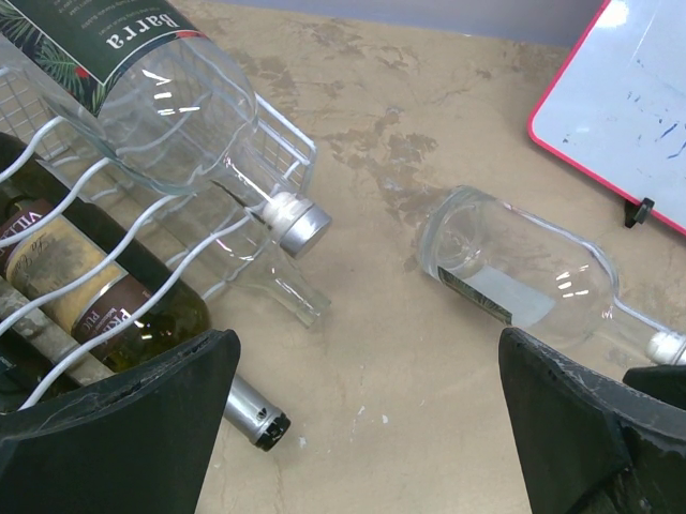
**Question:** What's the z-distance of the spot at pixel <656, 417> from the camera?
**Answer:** The spot at pixel <656, 417> appears at a camera distance of 7 cm.

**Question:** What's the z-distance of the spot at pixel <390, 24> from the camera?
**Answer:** The spot at pixel <390, 24> appears at a camera distance of 59 cm.

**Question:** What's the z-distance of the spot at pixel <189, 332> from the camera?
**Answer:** The spot at pixel <189, 332> appears at a camera distance of 33 cm.

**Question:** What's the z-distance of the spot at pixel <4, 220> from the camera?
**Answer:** The spot at pixel <4, 220> appears at a camera distance of 31 cm.

